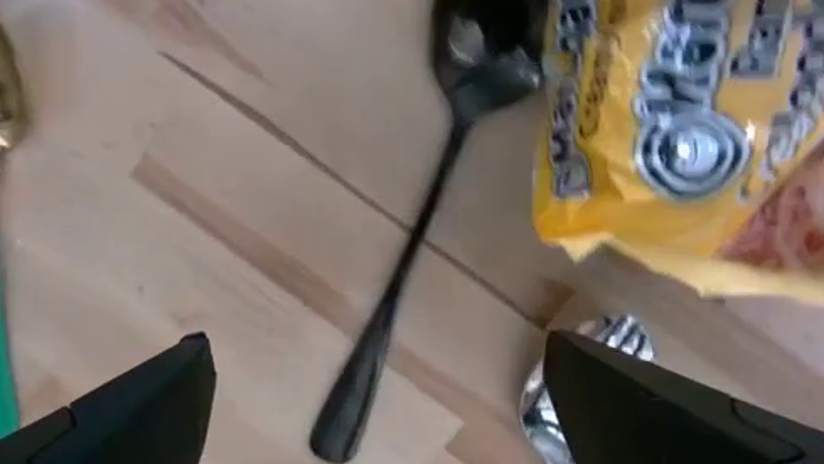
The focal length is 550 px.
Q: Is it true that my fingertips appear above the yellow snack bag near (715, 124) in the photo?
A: no
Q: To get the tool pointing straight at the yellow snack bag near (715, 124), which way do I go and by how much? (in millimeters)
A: right by 73 mm / up by 44 mm
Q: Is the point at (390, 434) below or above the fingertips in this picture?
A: below
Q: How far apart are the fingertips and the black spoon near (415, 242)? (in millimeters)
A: 91 mm
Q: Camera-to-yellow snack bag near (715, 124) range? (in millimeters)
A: 122 mm
